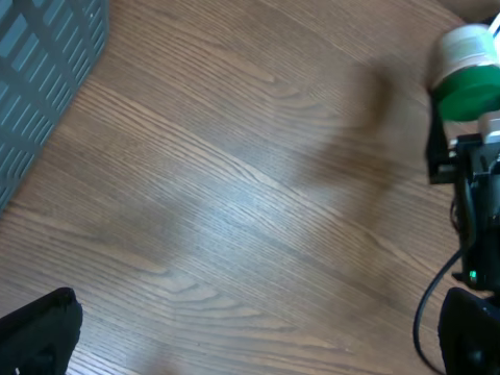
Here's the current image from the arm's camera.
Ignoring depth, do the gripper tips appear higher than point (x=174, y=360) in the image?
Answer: yes
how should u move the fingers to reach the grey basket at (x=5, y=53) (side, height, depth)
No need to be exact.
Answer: left by 14 cm, up by 6 cm, forward by 14 cm
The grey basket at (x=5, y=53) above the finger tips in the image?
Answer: yes
